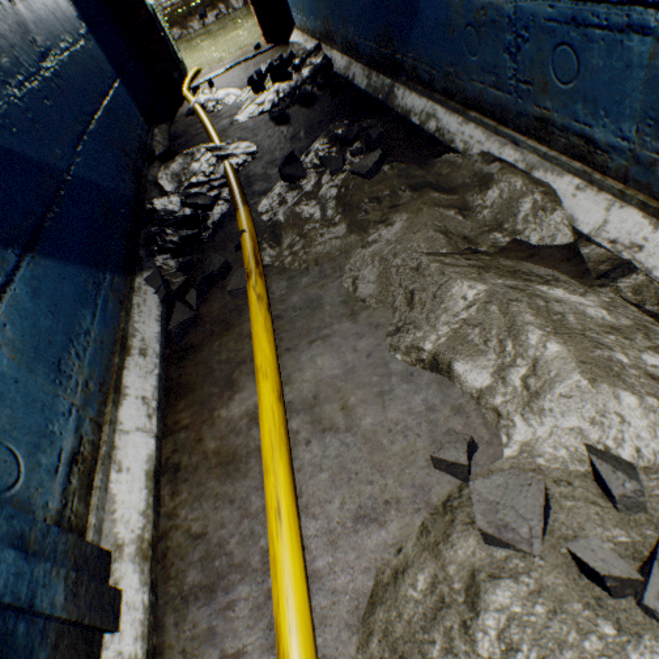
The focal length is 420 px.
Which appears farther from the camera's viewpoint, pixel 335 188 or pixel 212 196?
pixel 212 196

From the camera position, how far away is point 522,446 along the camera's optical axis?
1003 mm

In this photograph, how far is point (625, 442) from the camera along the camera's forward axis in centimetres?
89

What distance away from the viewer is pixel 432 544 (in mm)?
921

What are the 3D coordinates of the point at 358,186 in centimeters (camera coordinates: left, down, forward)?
(-13, -66, 189)

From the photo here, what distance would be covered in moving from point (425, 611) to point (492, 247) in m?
1.12

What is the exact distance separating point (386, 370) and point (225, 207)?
159 cm

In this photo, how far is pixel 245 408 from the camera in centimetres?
137

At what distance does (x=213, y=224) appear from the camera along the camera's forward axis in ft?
7.54

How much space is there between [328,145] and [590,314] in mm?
1707

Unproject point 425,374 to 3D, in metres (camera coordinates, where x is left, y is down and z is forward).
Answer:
(-0.27, 0.13, 1.24)

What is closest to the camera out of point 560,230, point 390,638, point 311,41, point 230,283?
point 390,638

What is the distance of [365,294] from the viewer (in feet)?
4.99

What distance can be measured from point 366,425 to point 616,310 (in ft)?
2.39

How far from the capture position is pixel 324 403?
1281mm

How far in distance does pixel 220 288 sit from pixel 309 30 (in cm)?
337

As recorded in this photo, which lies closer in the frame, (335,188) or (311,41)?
(335,188)

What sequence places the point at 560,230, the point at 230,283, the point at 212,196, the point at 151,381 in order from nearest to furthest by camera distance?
the point at 560,230 < the point at 151,381 < the point at 230,283 < the point at 212,196

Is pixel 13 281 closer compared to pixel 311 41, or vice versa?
pixel 13 281

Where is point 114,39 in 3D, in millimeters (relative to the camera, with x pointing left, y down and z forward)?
(1999, -2690, 3664)

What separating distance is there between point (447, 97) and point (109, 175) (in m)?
1.78

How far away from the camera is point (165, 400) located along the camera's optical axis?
151 centimetres

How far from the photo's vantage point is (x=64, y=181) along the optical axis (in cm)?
167
